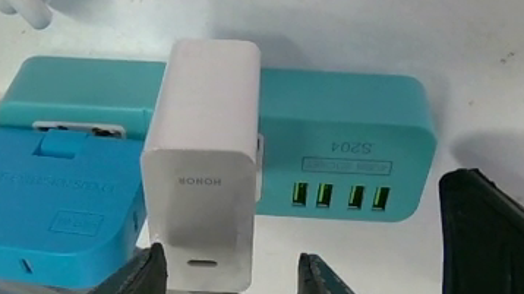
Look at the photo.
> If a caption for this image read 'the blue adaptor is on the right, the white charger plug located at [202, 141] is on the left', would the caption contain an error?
Yes.
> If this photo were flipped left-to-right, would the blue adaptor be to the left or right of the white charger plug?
Right.
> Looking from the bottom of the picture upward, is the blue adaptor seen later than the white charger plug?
No.
